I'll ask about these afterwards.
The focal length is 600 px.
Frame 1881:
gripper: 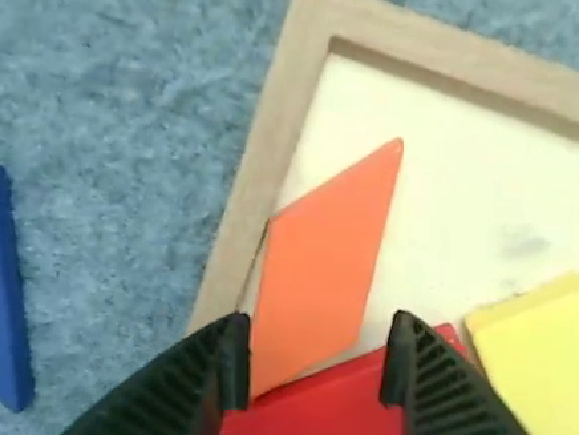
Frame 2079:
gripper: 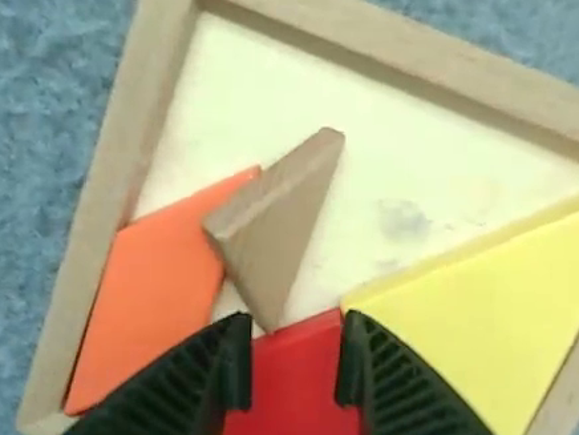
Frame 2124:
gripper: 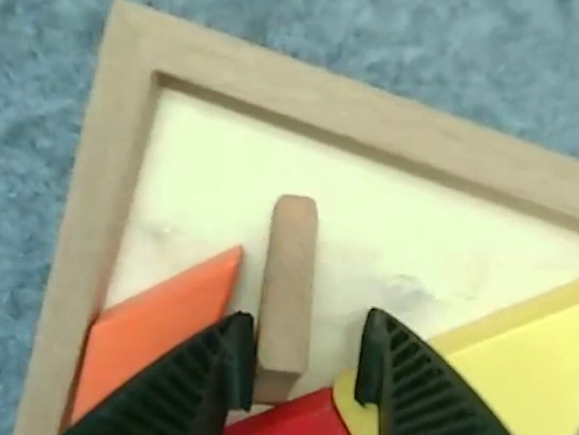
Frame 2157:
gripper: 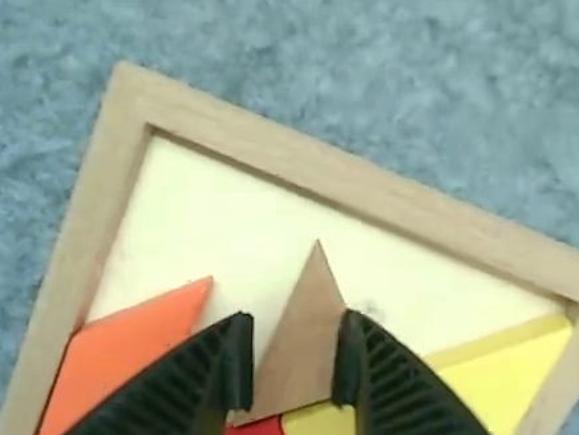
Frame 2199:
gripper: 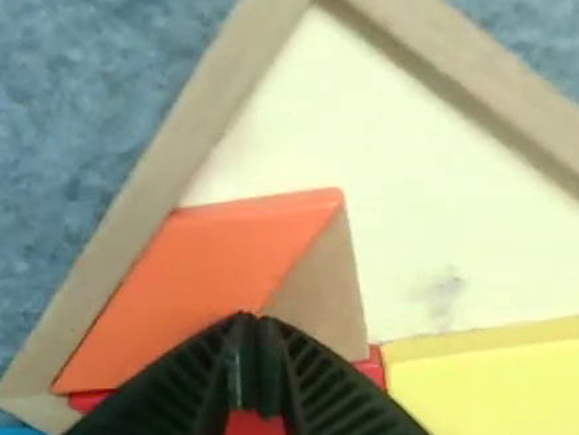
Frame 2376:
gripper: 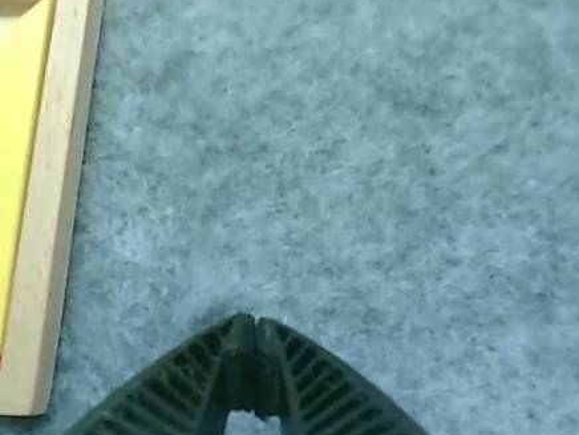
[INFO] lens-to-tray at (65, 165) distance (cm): 15
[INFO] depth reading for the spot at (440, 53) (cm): 16
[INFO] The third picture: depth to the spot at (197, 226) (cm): 12
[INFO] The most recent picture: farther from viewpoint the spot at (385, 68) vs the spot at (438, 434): spot at (385, 68)
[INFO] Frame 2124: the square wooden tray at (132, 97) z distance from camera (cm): 11
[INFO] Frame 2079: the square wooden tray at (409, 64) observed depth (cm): 12
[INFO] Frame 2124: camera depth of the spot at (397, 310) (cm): 12
